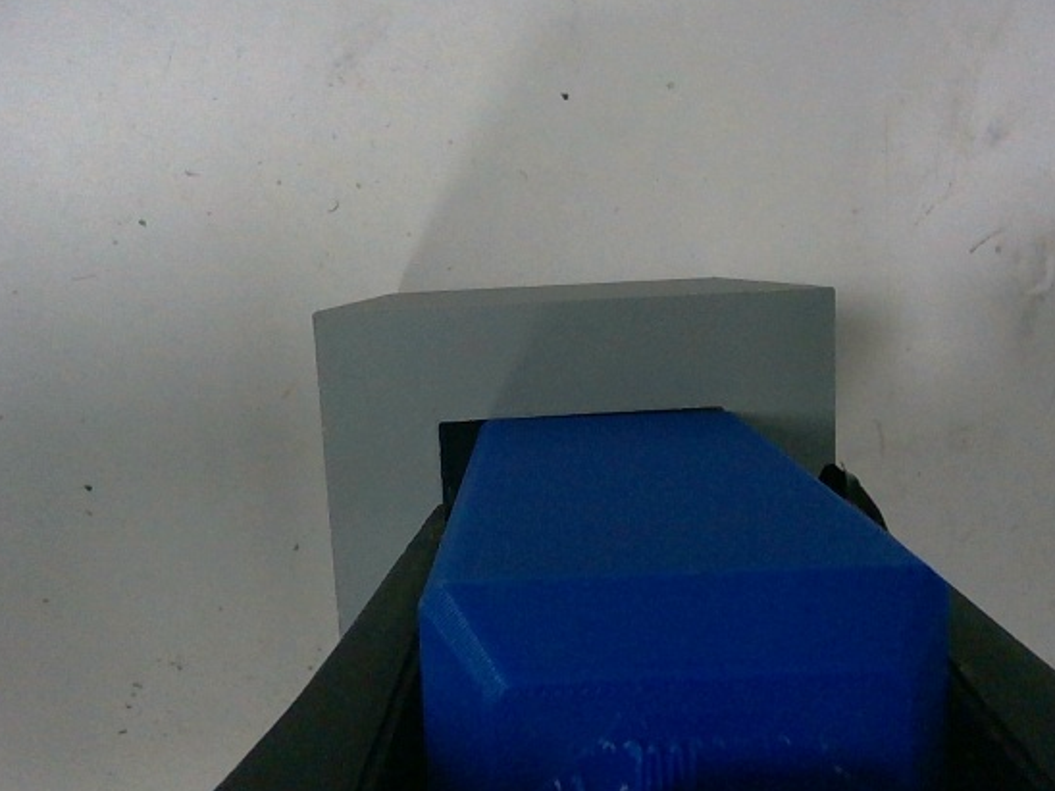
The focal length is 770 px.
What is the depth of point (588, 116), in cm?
20.2
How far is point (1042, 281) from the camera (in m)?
0.217
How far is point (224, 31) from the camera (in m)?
0.196
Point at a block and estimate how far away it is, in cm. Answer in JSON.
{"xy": [655, 612], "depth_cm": 6.3}
